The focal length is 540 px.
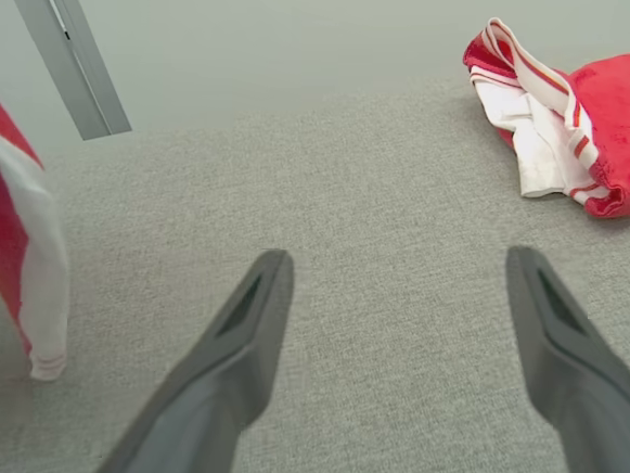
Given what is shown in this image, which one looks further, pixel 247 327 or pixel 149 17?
pixel 149 17

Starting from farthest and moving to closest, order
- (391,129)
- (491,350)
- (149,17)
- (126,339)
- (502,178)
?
(149,17) > (391,129) > (502,178) > (126,339) > (491,350)

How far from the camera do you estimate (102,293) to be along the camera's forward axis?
11.51 inches

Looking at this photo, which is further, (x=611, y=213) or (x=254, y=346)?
(x=611, y=213)

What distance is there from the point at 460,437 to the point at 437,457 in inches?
0.45

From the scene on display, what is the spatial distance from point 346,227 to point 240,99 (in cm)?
56.3

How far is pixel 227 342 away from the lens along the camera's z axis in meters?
0.09

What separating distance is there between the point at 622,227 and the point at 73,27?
0.74 meters

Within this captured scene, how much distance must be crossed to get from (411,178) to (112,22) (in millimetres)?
588

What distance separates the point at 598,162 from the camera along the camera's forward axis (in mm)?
248

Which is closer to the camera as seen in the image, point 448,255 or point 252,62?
point 448,255

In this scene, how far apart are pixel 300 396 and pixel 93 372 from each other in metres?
0.10

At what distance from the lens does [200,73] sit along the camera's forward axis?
0.79 m

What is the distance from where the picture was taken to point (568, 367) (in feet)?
0.25

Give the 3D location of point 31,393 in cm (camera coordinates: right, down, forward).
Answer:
(-12.3, 6.8, 24.9)

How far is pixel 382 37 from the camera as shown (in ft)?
2.54

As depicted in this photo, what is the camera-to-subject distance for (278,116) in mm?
451

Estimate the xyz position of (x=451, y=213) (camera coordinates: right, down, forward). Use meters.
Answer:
(0.076, -0.012, 0.292)

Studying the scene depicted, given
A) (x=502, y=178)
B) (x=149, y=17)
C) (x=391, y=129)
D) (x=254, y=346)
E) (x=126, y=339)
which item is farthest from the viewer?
(x=149, y=17)

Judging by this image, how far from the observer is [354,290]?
0.26 metres

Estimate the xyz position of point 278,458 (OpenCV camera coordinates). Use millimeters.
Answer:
(-13, 83, 205)

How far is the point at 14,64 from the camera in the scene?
2.508ft

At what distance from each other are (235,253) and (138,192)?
0.11m
